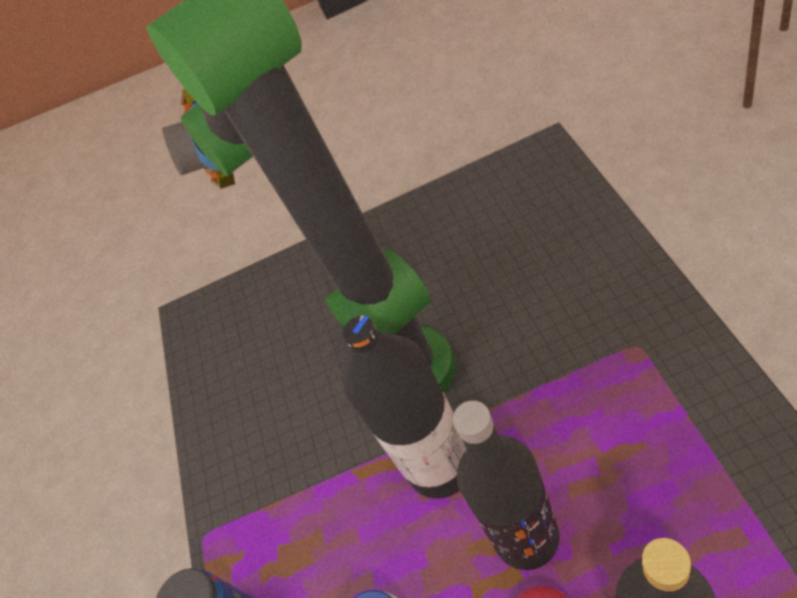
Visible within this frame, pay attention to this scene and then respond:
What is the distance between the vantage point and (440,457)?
786mm

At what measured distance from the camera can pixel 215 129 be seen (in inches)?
30.67

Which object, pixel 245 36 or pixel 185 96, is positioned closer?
pixel 245 36

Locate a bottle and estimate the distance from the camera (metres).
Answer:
(402, 407), 0.686 metres

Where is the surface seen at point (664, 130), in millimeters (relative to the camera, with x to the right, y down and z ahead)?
(840, -532, 2251)

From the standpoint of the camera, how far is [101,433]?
2.194 meters

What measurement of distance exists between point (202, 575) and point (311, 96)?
8.001 feet

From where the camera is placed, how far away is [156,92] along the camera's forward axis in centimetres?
327.9

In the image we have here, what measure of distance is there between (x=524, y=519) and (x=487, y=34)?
2488 millimetres

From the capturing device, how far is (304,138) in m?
0.649

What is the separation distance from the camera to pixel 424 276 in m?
1.076

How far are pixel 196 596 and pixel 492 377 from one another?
1.446 ft

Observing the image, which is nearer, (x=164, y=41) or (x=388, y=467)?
(x=164, y=41)

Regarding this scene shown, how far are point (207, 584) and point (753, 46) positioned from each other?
2039 mm

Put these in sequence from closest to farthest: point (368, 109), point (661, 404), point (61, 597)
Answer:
point (661, 404)
point (61, 597)
point (368, 109)

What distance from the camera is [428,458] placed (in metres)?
0.776

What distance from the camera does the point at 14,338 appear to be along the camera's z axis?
256.7 centimetres

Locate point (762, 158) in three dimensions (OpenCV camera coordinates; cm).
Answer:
(105.9, -40.7, 207.7)
